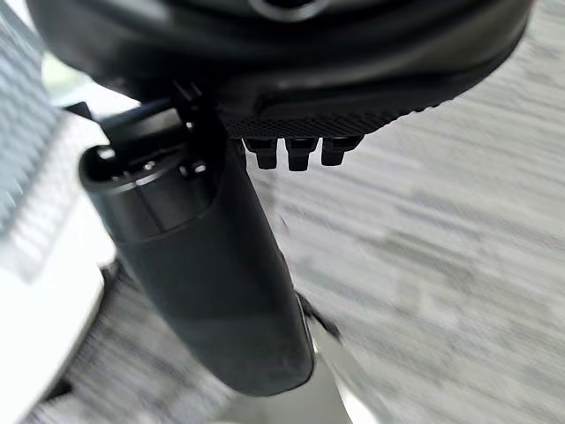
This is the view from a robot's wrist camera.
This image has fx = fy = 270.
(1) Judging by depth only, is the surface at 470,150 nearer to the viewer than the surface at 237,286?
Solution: No.
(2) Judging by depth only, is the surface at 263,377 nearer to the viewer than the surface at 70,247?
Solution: Yes.
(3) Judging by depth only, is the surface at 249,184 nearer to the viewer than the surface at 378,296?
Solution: Yes.
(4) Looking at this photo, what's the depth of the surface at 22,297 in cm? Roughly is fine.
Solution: Approx. 29 cm.
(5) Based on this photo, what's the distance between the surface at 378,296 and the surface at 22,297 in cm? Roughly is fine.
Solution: Approx. 58 cm.
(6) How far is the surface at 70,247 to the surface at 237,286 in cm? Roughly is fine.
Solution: Approx. 32 cm.
